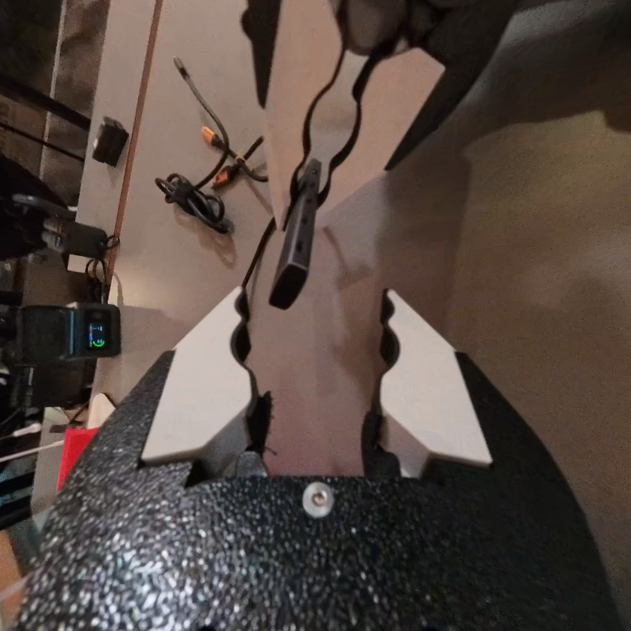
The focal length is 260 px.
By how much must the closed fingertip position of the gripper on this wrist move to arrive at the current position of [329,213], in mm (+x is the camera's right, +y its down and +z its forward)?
(11, -67, 63)

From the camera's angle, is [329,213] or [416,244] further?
[329,213]

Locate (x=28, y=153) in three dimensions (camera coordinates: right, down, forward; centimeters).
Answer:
(-280.6, -157.7, 258.5)

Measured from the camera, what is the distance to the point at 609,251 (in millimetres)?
134

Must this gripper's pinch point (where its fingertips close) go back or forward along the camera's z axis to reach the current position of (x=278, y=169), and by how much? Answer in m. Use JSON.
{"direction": "back", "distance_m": 0.019}

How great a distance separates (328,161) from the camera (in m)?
0.220

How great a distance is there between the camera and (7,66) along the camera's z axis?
2349mm

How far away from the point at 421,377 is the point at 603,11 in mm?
222

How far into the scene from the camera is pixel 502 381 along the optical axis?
0.508ft

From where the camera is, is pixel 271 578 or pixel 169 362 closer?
pixel 271 578

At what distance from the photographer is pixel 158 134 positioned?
35.1 centimetres

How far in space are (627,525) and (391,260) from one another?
0.182 meters

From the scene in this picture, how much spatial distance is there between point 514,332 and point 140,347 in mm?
408

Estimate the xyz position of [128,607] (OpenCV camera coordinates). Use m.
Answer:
(-0.027, 0.042, 0.038)

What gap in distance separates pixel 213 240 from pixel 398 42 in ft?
0.763

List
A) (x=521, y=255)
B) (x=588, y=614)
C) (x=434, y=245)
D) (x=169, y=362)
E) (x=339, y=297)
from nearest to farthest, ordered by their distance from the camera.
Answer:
(x=588, y=614), (x=169, y=362), (x=521, y=255), (x=434, y=245), (x=339, y=297)

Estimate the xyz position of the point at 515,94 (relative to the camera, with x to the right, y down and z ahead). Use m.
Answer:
(0.119, -0.131, 0.157)

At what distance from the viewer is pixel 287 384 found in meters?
0.233

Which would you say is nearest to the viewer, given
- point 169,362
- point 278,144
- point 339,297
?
point 169,362

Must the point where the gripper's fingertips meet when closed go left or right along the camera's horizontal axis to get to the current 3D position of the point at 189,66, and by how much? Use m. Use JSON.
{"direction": "left", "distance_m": 0.154}

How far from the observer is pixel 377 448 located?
0.618 feet

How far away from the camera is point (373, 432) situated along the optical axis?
0.623 ft

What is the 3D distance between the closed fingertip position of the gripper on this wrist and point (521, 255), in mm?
120

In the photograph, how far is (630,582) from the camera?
0.414 feet

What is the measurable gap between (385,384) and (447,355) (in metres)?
0.027

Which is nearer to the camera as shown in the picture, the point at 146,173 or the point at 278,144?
the point at 278,144

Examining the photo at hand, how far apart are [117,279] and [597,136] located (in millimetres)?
513
